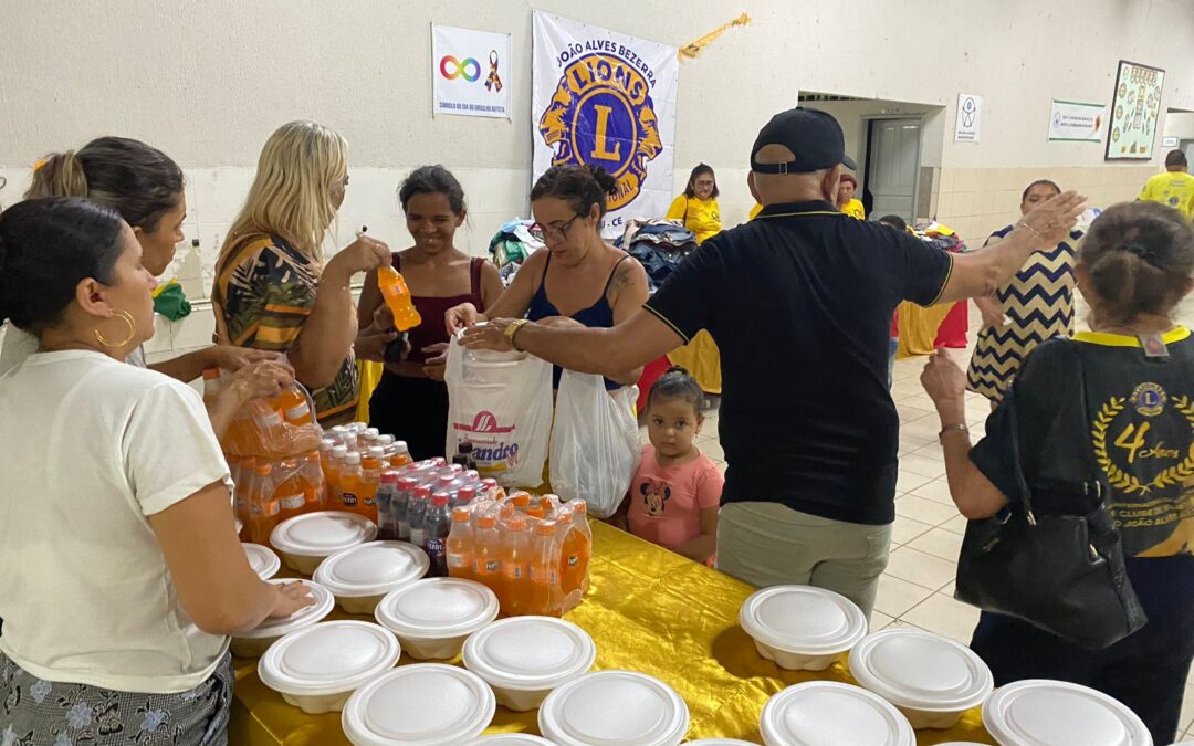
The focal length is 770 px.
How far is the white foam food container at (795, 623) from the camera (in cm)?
143.3
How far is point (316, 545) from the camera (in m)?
1.736
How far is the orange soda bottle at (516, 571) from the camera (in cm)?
156.0
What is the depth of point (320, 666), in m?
1.313
